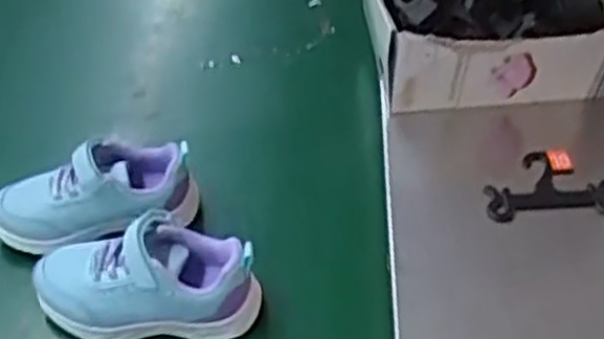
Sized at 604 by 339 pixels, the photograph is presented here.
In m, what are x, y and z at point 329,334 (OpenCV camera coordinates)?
(0.020, 0.124, 0.628)

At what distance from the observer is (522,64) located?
2.300ft

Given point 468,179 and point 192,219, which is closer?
point 192,219

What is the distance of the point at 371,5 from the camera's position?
0.766 m

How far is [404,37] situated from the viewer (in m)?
0.688

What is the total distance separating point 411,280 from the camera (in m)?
0.597

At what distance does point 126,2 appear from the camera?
1085mm

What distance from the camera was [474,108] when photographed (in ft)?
2.459

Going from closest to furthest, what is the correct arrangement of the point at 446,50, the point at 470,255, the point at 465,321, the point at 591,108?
the point at 465,321, the point at 470,255, the point at 446,50, the point at 591,108

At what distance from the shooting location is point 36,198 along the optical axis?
0.651 m

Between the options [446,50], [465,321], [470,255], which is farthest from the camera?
[446,50]

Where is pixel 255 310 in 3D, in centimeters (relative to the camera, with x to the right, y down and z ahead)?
(-3.4, 10.3, 60.9)

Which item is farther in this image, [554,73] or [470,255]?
[554,73]

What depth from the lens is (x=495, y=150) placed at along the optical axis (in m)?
0.759

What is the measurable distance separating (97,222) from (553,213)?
356 millimetres

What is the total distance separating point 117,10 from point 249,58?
293 mm

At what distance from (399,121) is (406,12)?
98mm

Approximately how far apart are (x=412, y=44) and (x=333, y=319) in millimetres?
236

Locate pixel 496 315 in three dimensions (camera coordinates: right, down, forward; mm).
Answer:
(133, 100, 574)

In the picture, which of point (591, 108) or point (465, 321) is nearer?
point (465, 321)

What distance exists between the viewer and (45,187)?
660mm

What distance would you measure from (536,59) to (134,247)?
1.195ft
